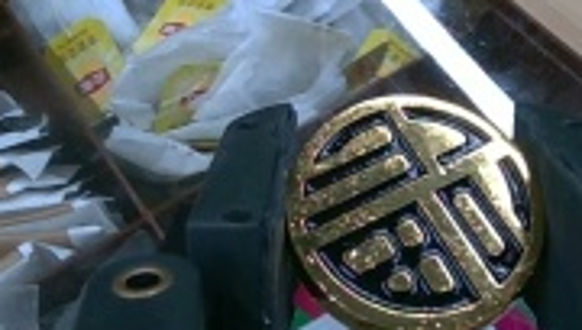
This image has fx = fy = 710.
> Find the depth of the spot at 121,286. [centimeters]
Roughly 7.0 cm.
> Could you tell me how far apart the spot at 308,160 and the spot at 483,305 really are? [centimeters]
Roughly 2.9 cm.
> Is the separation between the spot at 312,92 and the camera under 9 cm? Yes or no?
No.
